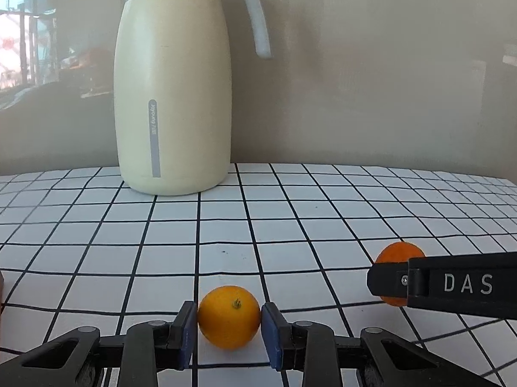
(1) Cropping away the lower part of the picture bit by bit, which of the tall cream thermos jug near 171,60 or the small orange near 229,314 is the last to remain?
Solution: the tall cream thermos jug
(2) If the camera turned away from the tall cream thermos jug near 171,60 by mistake, from which edge of the view would the tall cream thermos jug near 171,60 leave, left or right?
Solution: left
